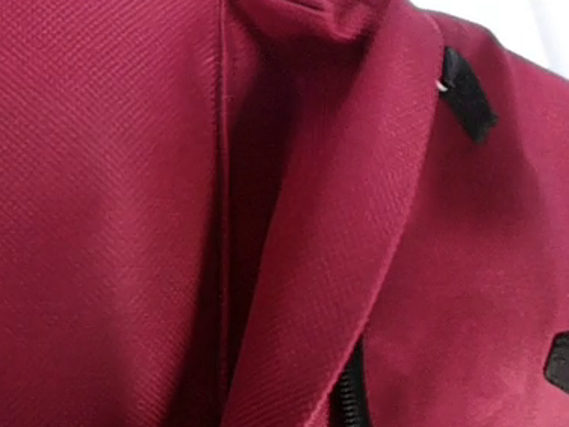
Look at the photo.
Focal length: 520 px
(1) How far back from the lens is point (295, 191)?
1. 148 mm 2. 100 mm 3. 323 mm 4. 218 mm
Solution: 2
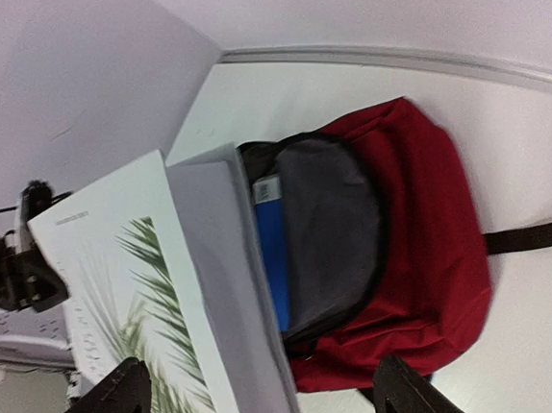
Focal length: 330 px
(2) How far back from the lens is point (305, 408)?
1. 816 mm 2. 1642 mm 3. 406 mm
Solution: 3
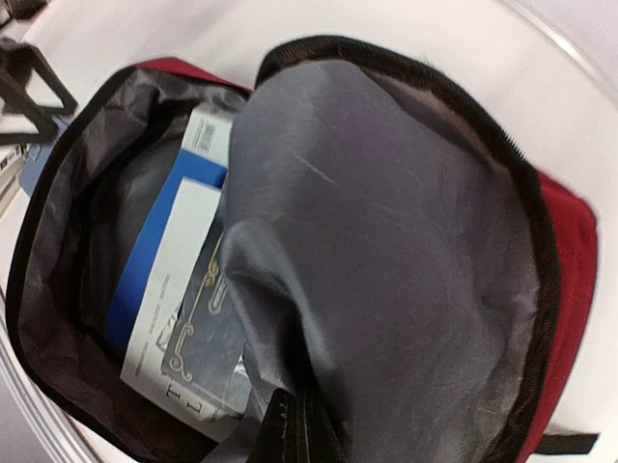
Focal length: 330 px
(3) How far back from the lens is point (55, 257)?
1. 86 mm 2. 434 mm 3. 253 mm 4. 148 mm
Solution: 3
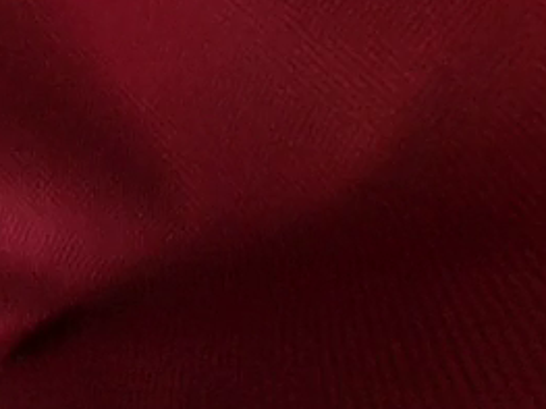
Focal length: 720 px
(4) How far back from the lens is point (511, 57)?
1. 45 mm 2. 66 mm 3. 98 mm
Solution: 3
